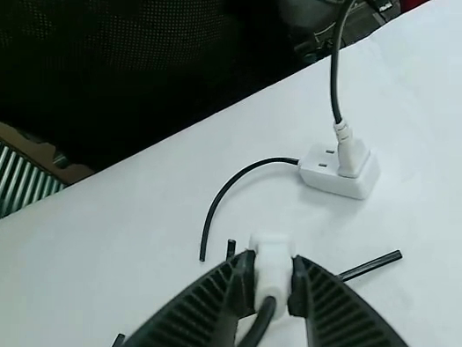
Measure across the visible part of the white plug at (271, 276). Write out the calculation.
Real span: about 1.2 cm
Edge pixels: (254, 276), (290, 276)
Apparent span = 290 - 254 = 36 px
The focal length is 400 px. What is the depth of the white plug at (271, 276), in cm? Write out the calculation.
Distance = focal length * real span / apparent span = 400 * 1.2 / 36 = 13.3 cm
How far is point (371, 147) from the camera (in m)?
0.282
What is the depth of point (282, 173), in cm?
30.6
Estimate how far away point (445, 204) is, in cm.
23.6
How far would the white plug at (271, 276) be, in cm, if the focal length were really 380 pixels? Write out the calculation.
Distance = focal length * real span / apparent span = 380 * 1.2 / 36 = 12.7 cm
